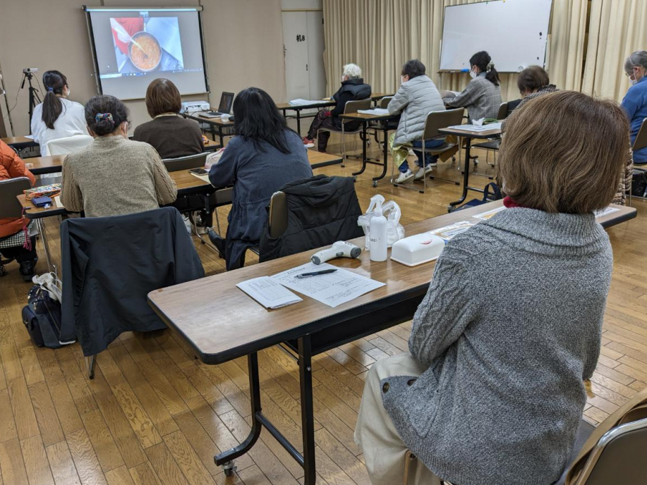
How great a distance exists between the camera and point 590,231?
103cm

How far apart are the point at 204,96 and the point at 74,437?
7.56 meters

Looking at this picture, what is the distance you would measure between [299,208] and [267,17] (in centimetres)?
792

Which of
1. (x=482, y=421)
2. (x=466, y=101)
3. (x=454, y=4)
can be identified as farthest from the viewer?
(x=454, y=4)

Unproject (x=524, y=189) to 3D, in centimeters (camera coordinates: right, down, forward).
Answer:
(38, -10, 103)

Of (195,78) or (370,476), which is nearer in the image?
(370,476)

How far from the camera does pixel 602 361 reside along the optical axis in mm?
2424

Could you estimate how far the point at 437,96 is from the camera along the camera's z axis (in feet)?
17.3

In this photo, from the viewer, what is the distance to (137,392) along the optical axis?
2.34 metres

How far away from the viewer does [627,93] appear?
4331mm

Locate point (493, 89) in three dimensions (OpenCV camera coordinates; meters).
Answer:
(1.70, -1.54, 5.45)

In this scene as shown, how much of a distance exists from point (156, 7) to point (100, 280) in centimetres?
717

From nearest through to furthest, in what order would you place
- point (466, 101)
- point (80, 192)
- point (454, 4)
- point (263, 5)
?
1. point (80, 192)
2. point (466, 101)
3. point (454, 4)
4. point (263, 5)

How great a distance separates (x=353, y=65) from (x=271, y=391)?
5702 millimetres

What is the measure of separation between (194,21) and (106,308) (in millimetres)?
7258

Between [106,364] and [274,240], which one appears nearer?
[274,240]

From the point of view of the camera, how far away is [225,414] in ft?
7.11

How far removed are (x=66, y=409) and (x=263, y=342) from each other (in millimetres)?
1374

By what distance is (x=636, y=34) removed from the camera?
5.85 m

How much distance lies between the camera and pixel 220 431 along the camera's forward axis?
2063 mm

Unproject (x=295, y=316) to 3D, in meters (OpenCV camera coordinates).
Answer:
(-0.07, 0.19, 1.40)

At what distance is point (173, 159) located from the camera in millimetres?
3355

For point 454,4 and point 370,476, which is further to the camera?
point 454,4
